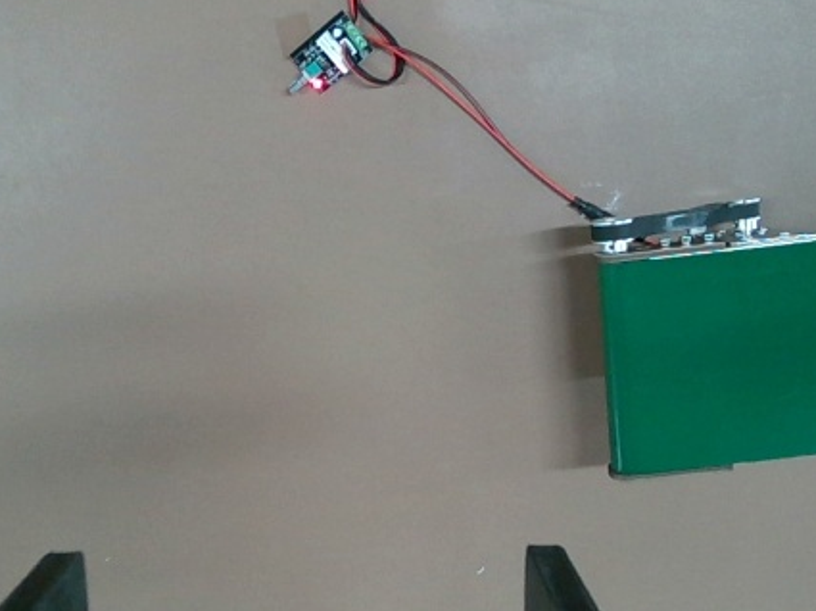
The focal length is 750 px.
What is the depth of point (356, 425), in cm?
57.8
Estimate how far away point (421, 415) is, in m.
0.58
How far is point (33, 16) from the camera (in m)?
0.53
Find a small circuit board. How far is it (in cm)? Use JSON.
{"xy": [327, 56], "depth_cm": 52.1}
